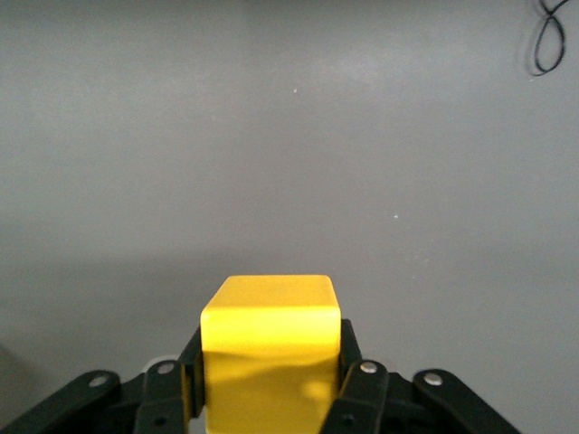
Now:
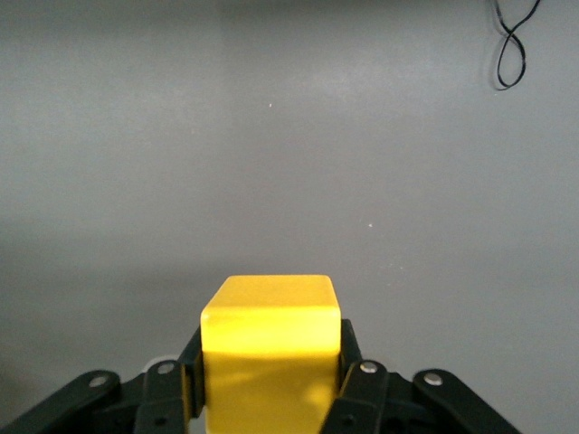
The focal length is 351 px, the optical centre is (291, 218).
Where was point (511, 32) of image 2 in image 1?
[551, 13]
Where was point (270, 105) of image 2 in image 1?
[294, 90]
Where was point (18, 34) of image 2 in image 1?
[32, 15]
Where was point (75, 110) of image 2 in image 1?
[92, 95]
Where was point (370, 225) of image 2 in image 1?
[396, 216]
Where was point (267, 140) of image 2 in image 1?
[291, 127]
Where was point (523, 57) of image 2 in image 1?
[562, 40]
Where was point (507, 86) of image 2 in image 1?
[544, 71]
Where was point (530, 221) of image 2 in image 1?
[562, 212]
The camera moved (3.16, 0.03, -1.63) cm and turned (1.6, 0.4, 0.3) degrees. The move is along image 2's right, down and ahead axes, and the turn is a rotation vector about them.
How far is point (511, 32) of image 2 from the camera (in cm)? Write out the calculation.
In image 1: (551, 13)
Lens distortion: small
With the camera's turn undone = (551, 13) rotated by (-1.6, -0.4, -0.3) degrees = (542, 26)
Disparity in x = 542 - 511 = 31 px
Pixels from centre = 542 - 291 = 251 px
Depth = (focal length * move right - pixels from centre * move ahead) / disparity = (351 * 3.16 - 251 * (-1.63)) / 31 = (1109.16 - (-409.13)) / 31 = 1518.29 / 31 = 49.0 cm
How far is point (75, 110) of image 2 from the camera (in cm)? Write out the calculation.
In image 1: (92, 95)
Lens distortion: small
With the camera's turn undone = (92, 95) rotated by (-1.6, -0.4, -0.3) degrees = (90, 106)
Disparity in x = 90 - 75 = 15 px
Pixels from centre = 90 - 291 = -201 px
Depth = (focal length * move right - pixels from centre * move ahead) / disparity = (351 * 3.16 - (-201) * (-1.63)) / 15 = (1109.16 - 327.63) / 15 = 781.53 / 15 = 52.1 cm
